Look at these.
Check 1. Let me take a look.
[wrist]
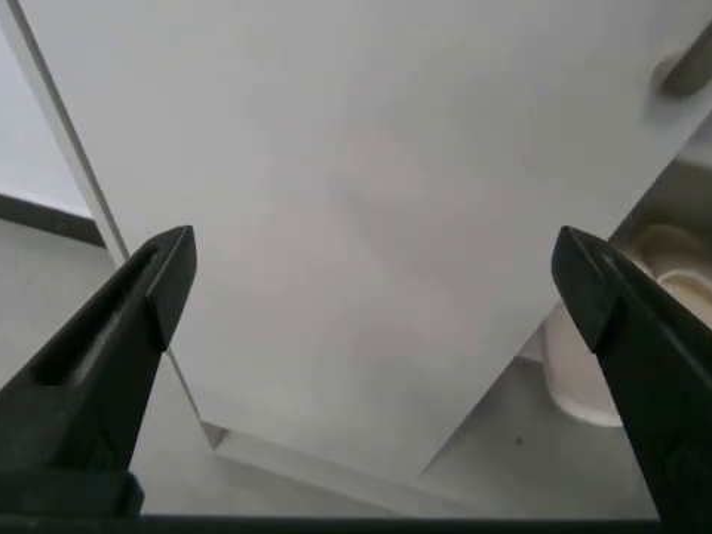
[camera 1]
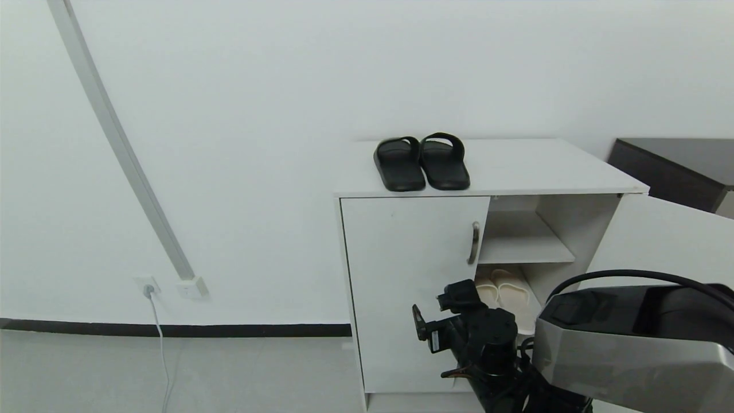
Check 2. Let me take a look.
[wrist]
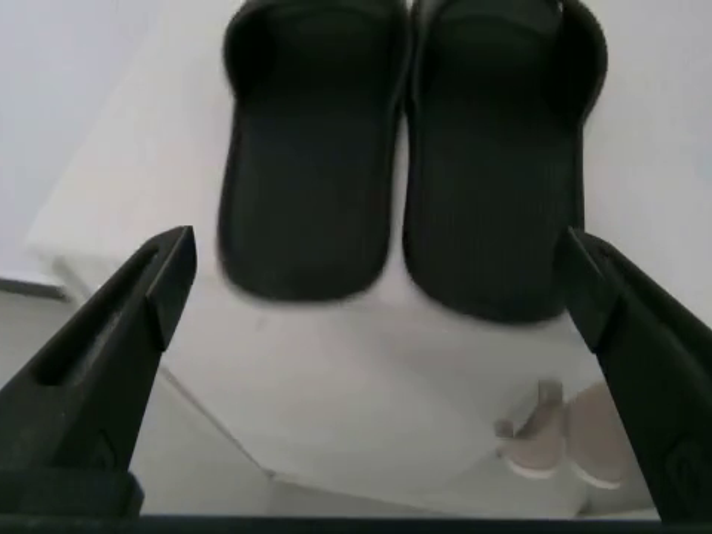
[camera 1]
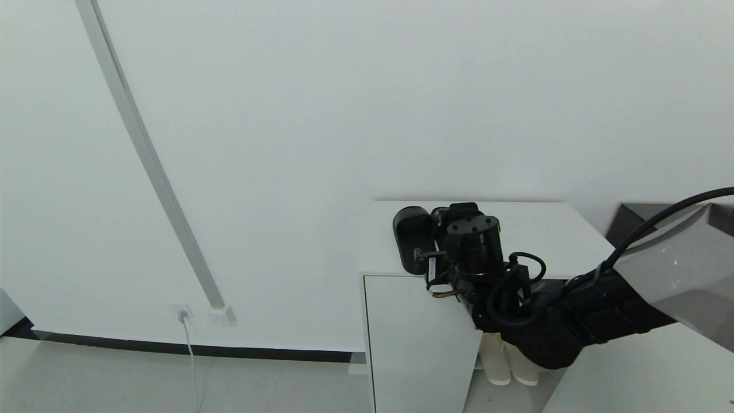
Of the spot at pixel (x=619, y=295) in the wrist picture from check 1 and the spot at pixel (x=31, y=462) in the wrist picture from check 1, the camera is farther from the spot at pixel (x=619, y=295) in the wrist picture from check 1.
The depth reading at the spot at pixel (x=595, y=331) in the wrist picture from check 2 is 0.107 metres.
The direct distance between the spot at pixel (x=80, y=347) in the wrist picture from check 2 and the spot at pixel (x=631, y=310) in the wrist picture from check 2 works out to 0.101 metres.
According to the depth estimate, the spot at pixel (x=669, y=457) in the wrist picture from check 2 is 0.084 metres from the camera.
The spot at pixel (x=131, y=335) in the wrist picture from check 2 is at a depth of 0.087 metres.
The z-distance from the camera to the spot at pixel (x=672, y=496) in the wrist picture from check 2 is 0.083 metres.
